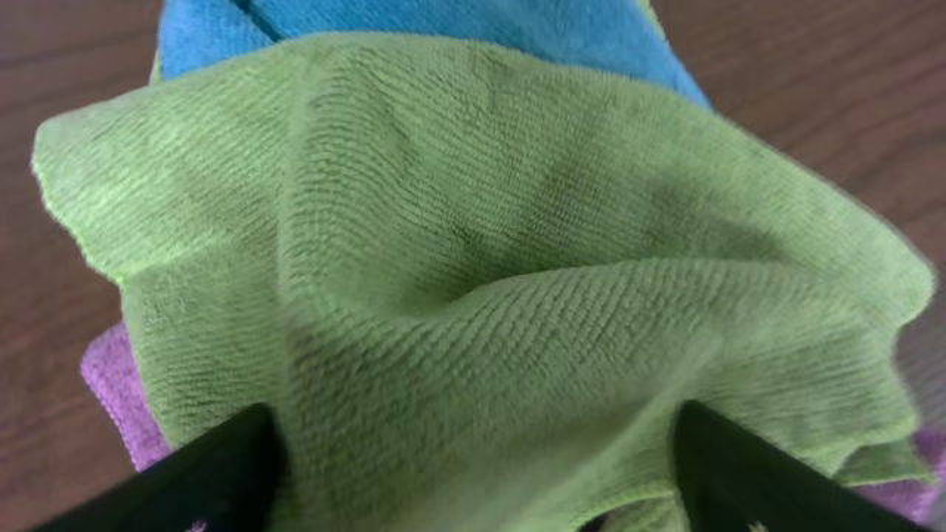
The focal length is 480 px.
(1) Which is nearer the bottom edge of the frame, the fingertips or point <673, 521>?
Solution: point <673, 521>
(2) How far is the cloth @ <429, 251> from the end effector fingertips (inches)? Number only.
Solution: 1.5
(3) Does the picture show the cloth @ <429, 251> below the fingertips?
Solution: no
